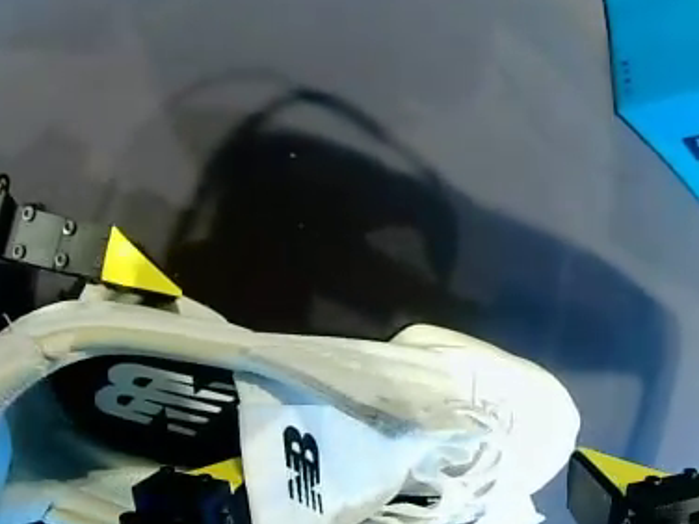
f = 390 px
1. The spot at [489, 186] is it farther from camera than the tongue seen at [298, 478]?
yes
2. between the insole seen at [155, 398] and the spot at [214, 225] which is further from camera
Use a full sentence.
Comparing how far the insole seen at [155, 398] and the spot at [214, 225] are from the camera, the farther is the spot at [214, 225].
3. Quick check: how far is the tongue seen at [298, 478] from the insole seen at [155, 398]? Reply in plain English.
Straight-line distance, the tongue seen at [298, 478] to the insole seen at [155, 398]: 7.1 centimeters.
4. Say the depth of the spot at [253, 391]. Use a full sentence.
From the viewpoint of this photo, the spot at [253, 391] is 9.8 centimeters away.
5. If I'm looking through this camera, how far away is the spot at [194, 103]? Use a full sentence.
The spot at [194, 103] lies at roughly 18.3 centimeters from the camera.
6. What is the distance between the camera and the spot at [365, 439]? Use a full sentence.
In this image, the depth of the spot at [365, 439] is roughly 10.9 centimeters.
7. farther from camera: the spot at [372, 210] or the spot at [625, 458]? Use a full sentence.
Of the pair the spot at [372, 210] and the spot at [625, 458], the one farther out is the spot at [625, 458].
